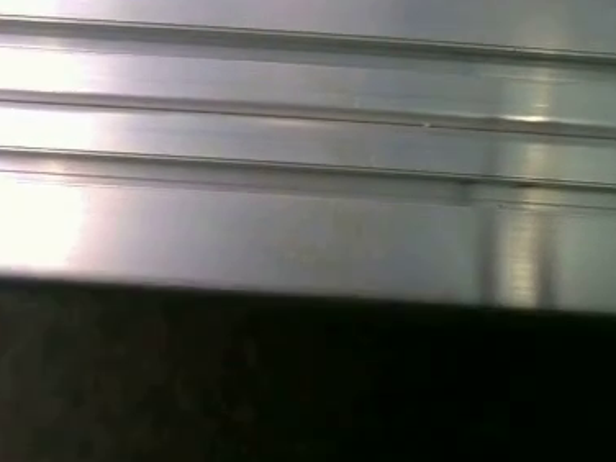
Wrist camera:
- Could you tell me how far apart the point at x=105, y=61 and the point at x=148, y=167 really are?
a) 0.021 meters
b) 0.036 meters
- b)
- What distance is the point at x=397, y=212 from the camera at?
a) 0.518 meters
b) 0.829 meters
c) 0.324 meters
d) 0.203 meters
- d)
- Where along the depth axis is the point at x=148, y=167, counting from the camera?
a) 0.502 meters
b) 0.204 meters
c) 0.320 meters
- b)
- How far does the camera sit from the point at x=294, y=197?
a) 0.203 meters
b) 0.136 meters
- a)
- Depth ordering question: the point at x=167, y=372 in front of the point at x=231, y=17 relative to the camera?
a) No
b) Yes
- b)
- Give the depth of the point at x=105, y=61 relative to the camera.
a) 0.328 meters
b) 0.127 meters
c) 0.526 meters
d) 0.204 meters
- d)
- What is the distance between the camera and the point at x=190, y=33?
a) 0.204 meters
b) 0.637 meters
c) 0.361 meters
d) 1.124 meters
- a)
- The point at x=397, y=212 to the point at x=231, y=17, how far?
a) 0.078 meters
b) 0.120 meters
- a)
